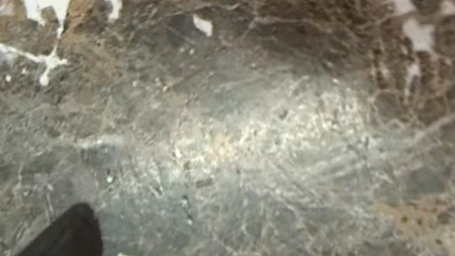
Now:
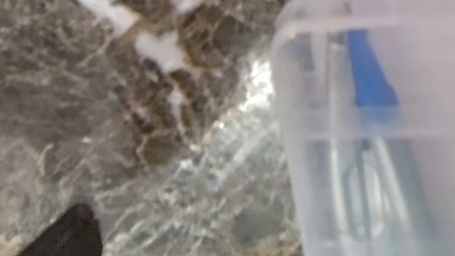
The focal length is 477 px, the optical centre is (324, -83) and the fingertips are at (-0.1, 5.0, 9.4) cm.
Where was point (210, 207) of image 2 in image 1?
[400, 158]
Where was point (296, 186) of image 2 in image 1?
out of view
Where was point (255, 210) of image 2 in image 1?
[430, 169]
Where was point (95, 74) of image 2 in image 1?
[366, 36]
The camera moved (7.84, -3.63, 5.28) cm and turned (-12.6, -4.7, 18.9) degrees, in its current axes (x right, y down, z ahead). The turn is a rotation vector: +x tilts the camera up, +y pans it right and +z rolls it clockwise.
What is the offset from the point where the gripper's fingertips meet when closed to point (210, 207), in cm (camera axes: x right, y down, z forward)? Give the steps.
Same point in image 1: (400, 158)
Lens distortion: small
Without the rotation = (400, 158) rotated by (12.6, 4.7, -18.9) degrees = (487, 2)
Shift in x = 487 - 210 = 277 px
Pixels from centre = 487 - 324 = 163 px
Depth = (focal length · move right - pixels from centre · move ahead) / shift = (477 · 7.84 - 163 · 5.28) / 277 = (3739.68 - 860.64) / 277 = 2879.04 / 277 = 10.4 cm
Right of the camera ≈ -2.5 cm
Down from the camera ≈ 5.9 cm
From the fingertips = (right, down, depth) - fingertips = (-2.5, 5.9, 10.4) - (-0.1, 5.0, 9.4) = (-2.4, 0.9, 1.0) cm
Would closing now pinch that exact spot? maybe
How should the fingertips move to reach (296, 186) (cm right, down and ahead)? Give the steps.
Same point in image 1: out of view, so can't triangulate
Estimated depth ≈ 8.4 cm
Right of the camera ≈ -0.5 cm
Down from the camera ≈ 4.4 cm
From the fingertips = (right, down, depth) - fingertips = (-0.5, 4.4, 8.4) - (-0.1, 5.0, 9.4) = (-0.4, -0.6, -1.0) cm
Would closing now pinch that exact spot? yes
